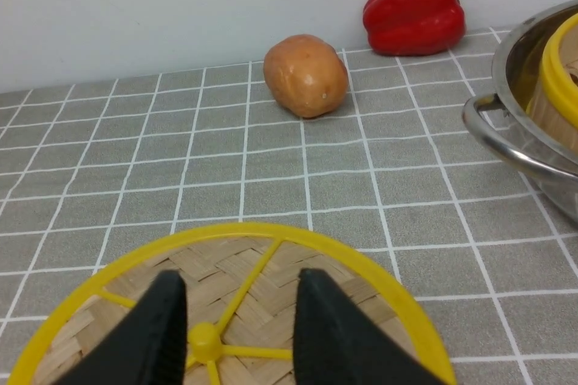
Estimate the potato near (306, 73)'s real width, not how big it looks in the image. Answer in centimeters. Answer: 6.0 cm.
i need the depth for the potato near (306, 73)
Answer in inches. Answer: 16.7 in.
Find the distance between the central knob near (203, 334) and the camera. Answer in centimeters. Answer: 25.4 cm.
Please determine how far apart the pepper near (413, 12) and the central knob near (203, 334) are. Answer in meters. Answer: 0.353 m.
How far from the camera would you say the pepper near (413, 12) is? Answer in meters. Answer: 0.476 m.
